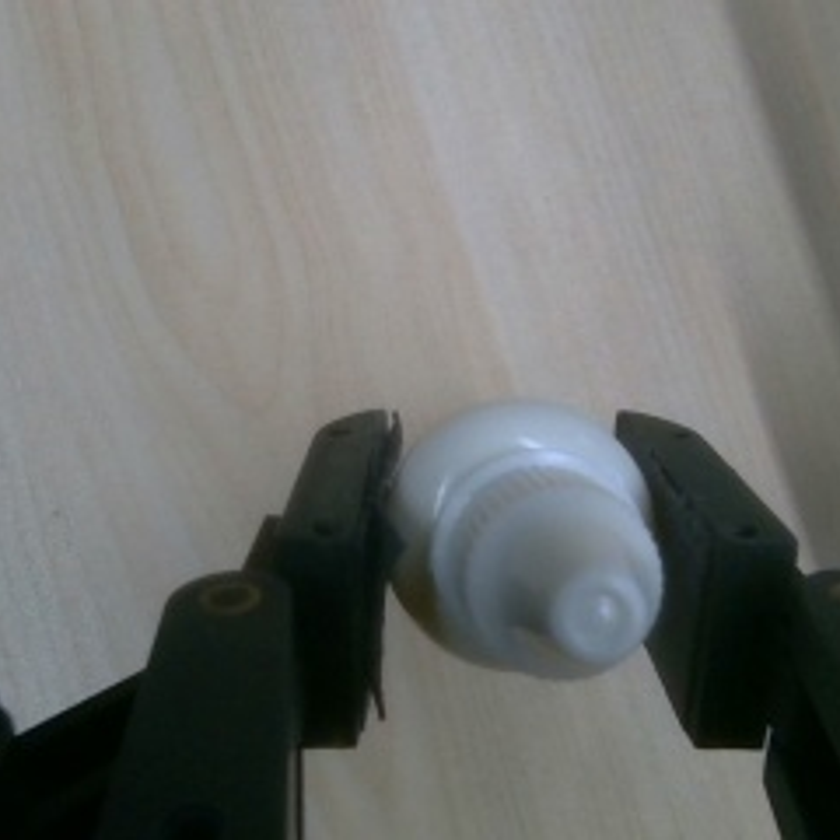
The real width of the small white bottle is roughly 2.8 centimetres.
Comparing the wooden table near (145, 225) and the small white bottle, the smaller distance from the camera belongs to the small white bottle.
